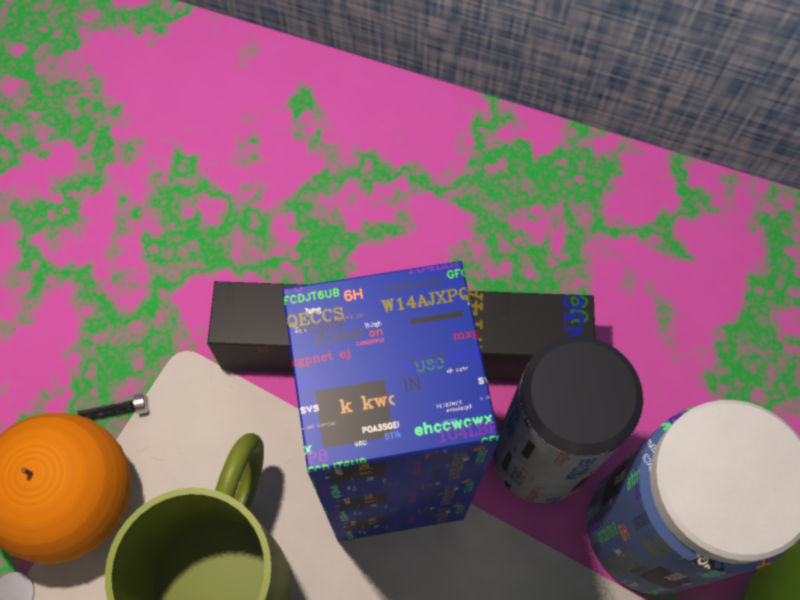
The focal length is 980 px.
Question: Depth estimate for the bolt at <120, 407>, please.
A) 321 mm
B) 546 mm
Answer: B

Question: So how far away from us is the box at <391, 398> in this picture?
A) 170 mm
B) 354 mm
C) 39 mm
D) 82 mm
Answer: B

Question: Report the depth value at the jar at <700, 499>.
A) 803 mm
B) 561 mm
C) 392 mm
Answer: C

